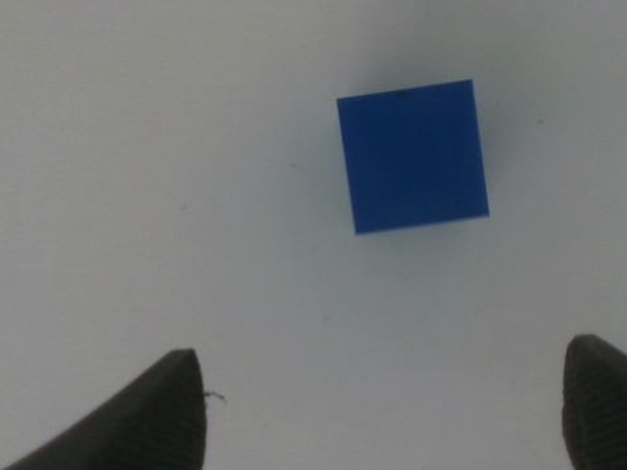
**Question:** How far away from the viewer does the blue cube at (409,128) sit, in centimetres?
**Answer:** about 21.6 centimetres

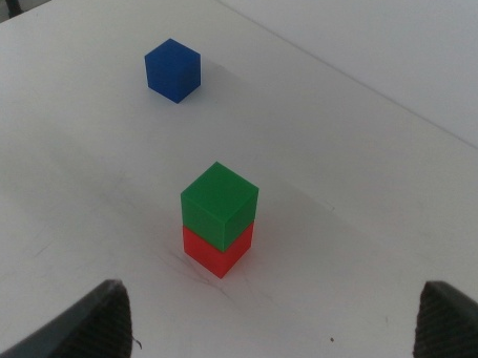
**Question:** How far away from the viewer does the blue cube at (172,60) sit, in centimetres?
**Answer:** about 59.1 centimetres

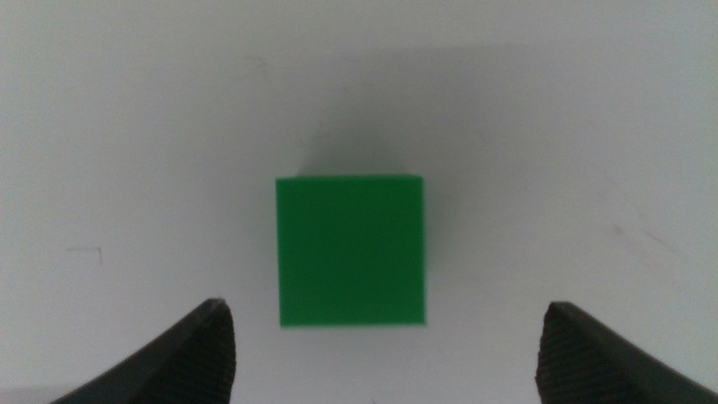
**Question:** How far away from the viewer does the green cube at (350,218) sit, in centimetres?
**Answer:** about 17.4 centimetres

